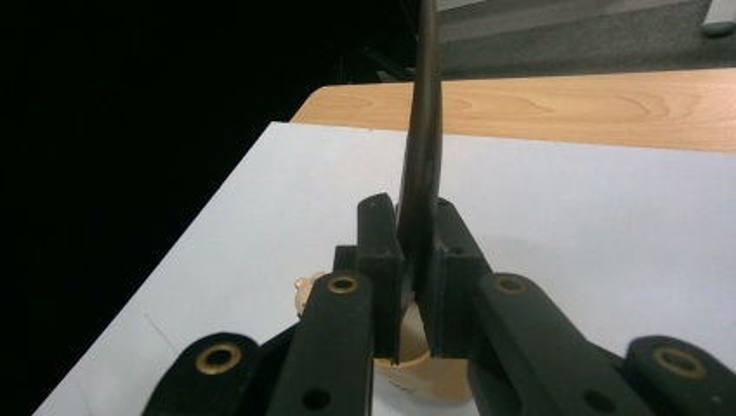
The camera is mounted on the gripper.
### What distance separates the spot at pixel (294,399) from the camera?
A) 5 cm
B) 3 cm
A

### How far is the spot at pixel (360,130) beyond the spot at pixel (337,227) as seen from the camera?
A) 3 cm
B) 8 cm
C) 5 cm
B

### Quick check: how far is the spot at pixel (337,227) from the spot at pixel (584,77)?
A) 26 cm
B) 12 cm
A

